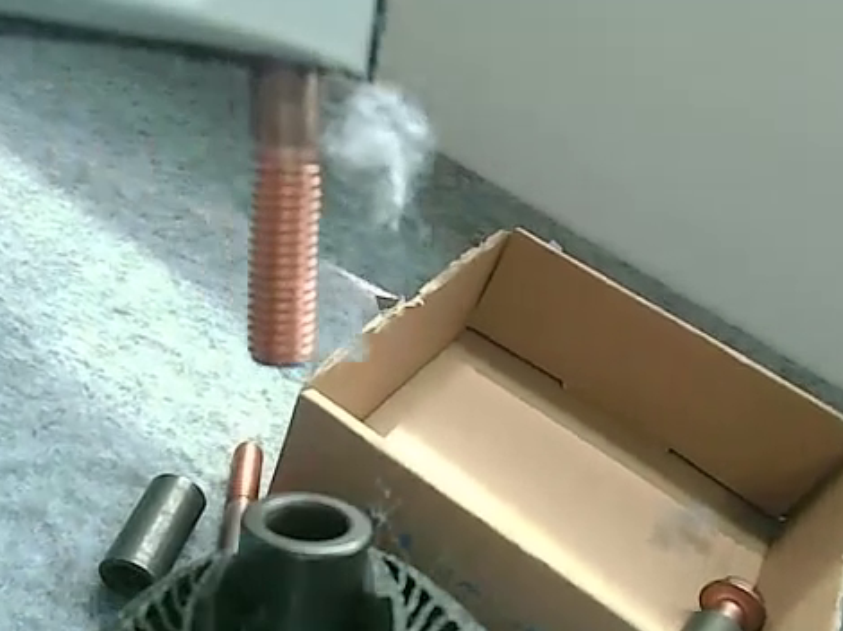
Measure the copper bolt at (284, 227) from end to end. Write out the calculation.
Real span ≈ 4.3 cm
Edge pixels: (281, 365), (288, 67)
Span in pixels = √((288 - 281)² + (365 - 67)²) = 298 px
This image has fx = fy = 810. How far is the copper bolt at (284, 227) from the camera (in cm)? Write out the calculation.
Distance = focal length · real span / span in pixels = 810 · 4.3 / 298 = 11.7 cm
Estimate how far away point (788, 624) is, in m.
0.25
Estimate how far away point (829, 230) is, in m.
0.39
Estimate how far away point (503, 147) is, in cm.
47.0
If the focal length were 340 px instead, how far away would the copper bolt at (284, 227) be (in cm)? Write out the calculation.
Distance = focal length · real span / span in pixels = 340 · 4.3 / 298 = 4.9 cm
